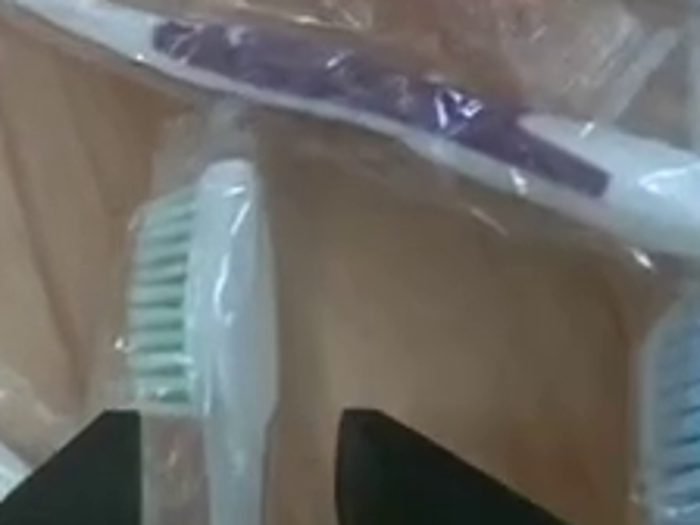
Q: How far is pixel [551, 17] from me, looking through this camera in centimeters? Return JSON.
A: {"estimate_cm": 12.4}
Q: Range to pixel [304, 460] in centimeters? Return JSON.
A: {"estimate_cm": 12.7}
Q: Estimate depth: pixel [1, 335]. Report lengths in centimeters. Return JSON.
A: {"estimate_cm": 13.6}
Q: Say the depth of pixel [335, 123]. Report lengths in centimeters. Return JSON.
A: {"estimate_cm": 12.6}
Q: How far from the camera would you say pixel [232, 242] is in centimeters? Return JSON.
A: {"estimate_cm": 12.5}
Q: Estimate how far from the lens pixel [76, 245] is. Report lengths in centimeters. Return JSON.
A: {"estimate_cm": 13.7}
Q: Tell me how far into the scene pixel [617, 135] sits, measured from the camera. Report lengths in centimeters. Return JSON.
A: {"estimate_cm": 11.8}
